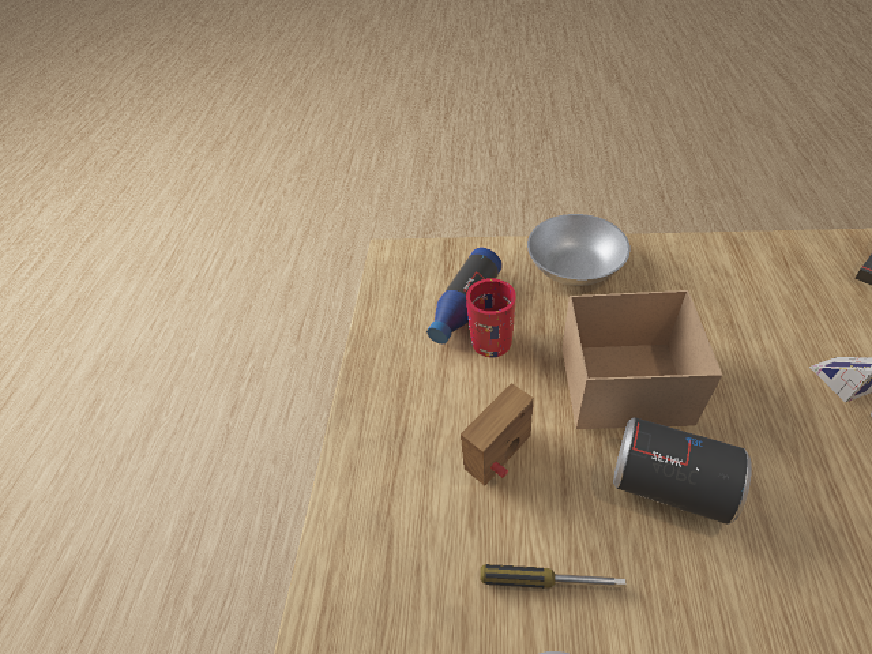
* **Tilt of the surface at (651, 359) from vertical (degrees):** 90°
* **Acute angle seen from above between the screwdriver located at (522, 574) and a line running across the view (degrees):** 5°
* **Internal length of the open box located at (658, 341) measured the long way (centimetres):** 13 centimetres
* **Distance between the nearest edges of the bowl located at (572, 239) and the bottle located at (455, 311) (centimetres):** 4 centimetres
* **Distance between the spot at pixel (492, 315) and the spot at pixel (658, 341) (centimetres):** 22 centimetres
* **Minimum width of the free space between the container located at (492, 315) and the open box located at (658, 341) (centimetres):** 6 centimetres
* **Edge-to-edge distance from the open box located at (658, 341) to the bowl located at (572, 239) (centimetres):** 8 centimetres
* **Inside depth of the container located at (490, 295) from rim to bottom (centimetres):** 8 centimetres
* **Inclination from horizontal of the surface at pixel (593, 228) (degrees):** 60°
